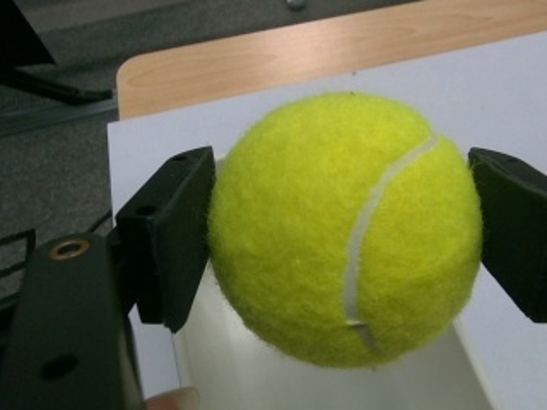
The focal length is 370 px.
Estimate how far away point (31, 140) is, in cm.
115.6
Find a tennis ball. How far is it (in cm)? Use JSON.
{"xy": [344, 224], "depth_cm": 6.0}
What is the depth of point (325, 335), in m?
0.065
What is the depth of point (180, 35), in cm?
137.2
